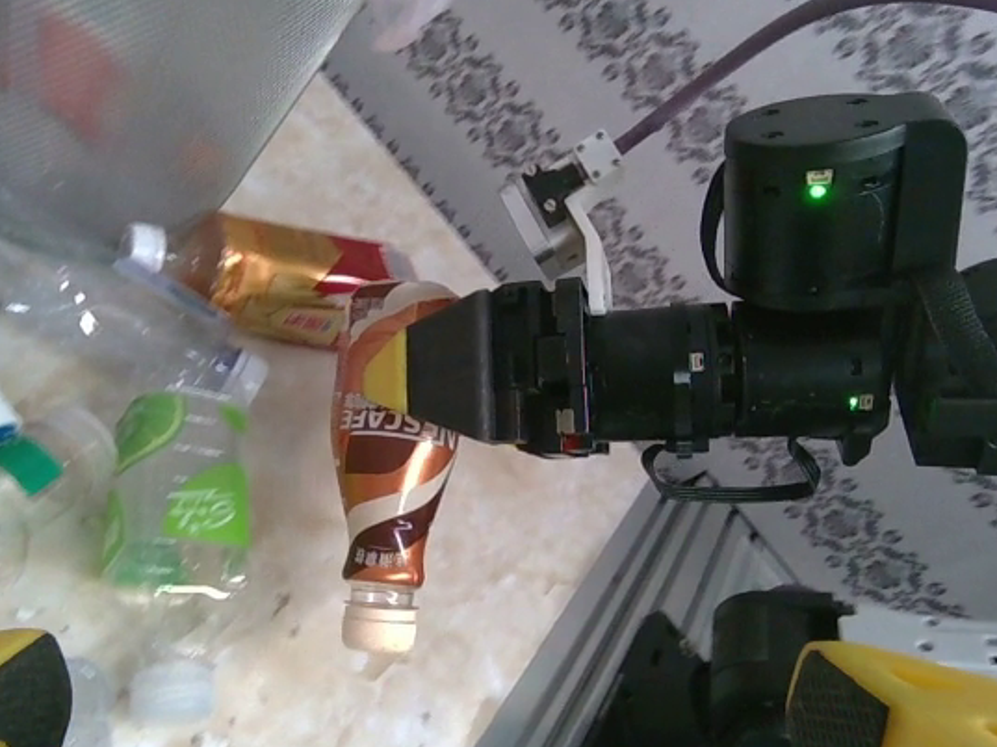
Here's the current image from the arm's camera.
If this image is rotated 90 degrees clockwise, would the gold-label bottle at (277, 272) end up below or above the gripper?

above

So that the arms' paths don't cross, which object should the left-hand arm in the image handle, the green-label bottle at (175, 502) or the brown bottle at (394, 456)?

the green-label bottle

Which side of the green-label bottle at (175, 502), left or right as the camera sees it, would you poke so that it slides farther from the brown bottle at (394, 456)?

right

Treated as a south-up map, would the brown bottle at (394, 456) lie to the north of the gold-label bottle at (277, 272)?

yes

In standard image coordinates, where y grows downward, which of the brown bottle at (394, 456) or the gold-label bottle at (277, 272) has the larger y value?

the brown bottle

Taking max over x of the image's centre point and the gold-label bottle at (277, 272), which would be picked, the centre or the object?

the centre

